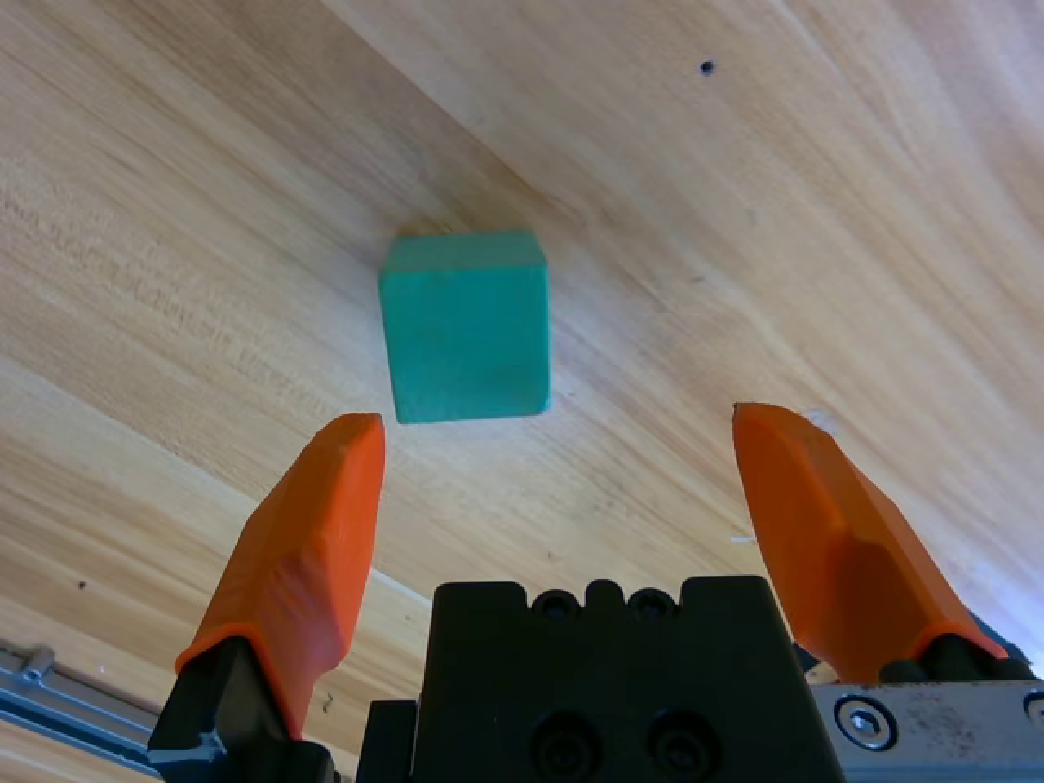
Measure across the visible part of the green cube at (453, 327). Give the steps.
Real size: about 3.9 cm
Edges: (386, 332), (547, 321)
Size in the image = sqrt((547 - 386)^2 + (332 - 321)^2) = 161 px
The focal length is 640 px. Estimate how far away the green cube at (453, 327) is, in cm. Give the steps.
Distance from the camera = focal length * real size / size in the image = 640 * 3.9 / 161 = 15.5 cm
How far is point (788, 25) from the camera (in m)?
0.168
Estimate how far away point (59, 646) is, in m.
0.242
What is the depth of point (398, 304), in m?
0.153
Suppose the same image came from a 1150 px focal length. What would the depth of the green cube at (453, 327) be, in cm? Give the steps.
Distance from the camera = focal length * real size / size in the image = 1150 * 3.9 / 161 = 27.9 cm
